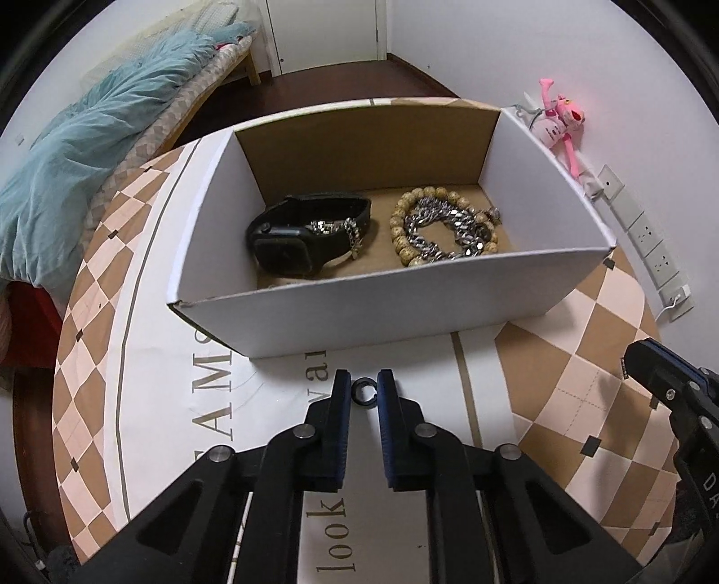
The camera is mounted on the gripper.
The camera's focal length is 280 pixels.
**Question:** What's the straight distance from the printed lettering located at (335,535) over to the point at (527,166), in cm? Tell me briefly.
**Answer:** 22.5 cm

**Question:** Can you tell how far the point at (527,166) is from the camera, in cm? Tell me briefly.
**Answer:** About 12.6 cm.

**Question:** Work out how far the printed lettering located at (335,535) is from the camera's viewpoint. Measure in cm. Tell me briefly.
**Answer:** Roughly 9.9 cm from the viewpoint.

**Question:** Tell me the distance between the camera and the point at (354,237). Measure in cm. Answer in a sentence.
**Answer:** It's 15.4 cm away.

